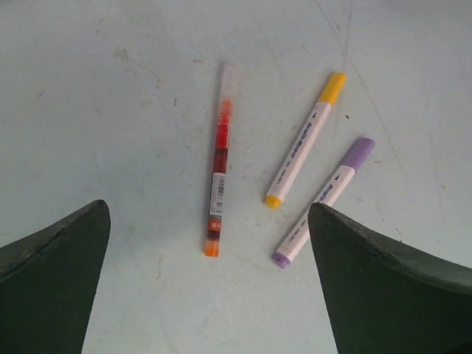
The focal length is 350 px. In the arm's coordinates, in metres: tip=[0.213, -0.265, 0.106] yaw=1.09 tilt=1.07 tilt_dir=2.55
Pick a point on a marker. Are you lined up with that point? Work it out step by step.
Marker: pixel (293, 162)
Where the gripper would land if lowered vertically: (180, 221)
Error right in the image ≈ 0.081 m
Error up in the image ≈ 0.043 m
Image right, in the arm's axes = (cos(yaw), sin(yaw)) = (cos(1.09), sin(1.09)) = (0.462, 0.887)
Image up, in the arm's axes = (-sin(yaw), cos(yaw)) = (-0.887, 0.462)
Move = error right × image right + error up × image up = 0.081 × (0.462, 0.887) + 0.043 × (-0.887, 0.462) = (-0.001, 0.092) m
Goal = tip + move = (0.213, -0.265) + (-0.001, 0.092) = (0.212, -0.173) m
Distance to move = √((-0.001)² + 0.092²) = 0.092 m
Lined up (within 0.02 m)? 0.092 ≥ 0.02, so no
